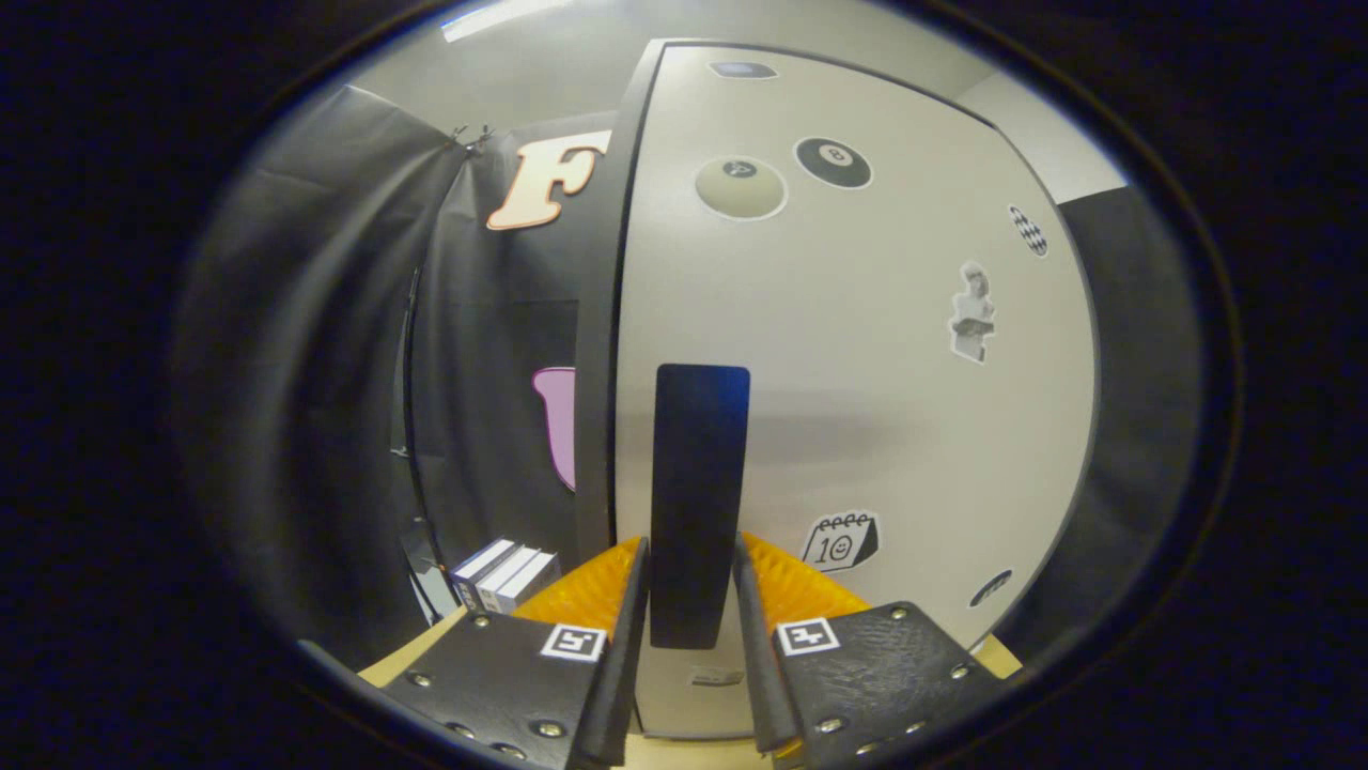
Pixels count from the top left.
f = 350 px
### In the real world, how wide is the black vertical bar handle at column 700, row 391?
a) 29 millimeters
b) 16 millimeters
a

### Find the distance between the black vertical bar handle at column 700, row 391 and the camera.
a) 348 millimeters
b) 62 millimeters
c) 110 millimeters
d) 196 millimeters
c

